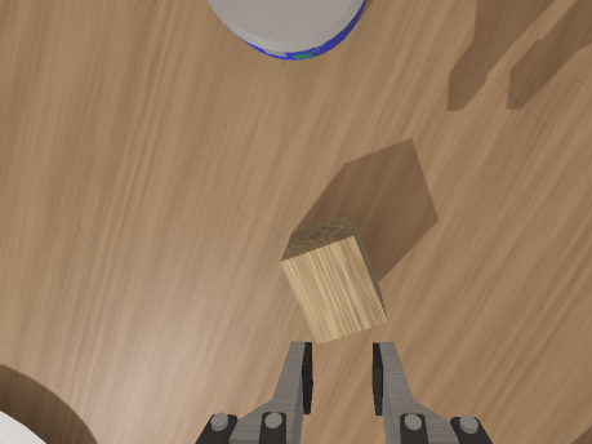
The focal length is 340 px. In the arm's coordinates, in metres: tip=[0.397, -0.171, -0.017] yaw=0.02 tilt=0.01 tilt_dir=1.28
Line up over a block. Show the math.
Block: at (333, 279)
Going straight down, the gripper lands at: (341, 293)
Gap right in the picture ≈ -0.004 m
Gap up in the picture ≈ 0.008 m
Picture right, in the arm's axes = (cos(yaw), sin(yaw)) = (cos(0.02), sin(0.02)) = (1.000, 0.020)
Picture up, in the arm's axes = (-sin(yaw), cos(yaw)) = (-0.020, 1.000)
Move = gap right × picture right + gap up × picture up = -0.004 × (1.000, 0.020) + 0.008 × (-0.020, 1.000) = (-0.004, 0.008) m
Target = tip + move = (0.397, -0.171) + (-0.004, 0.008) = (0.393, -0.163) m
Distance to move = √((-0.004)² + 0.008²) = 0.009 m
Lined up before the move (within 0.02 m)? 0.009 < 0.02, so yes
